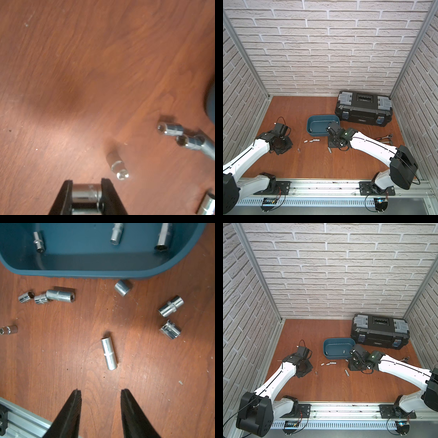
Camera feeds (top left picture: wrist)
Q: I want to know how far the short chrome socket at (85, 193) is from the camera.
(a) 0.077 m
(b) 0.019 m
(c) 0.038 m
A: (a) 0.077 m
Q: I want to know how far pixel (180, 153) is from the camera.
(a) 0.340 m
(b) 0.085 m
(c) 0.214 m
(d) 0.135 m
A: (c) 0.214 m
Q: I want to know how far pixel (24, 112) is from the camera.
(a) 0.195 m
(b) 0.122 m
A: (b) 0.122 m
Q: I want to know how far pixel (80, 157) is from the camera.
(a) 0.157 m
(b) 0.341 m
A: (a) 0.157 m
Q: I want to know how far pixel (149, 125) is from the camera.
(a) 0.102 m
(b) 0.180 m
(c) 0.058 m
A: (b) 0.180 m
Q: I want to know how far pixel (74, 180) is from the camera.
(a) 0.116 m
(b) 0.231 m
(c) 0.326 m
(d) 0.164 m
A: (d) 0.164 m
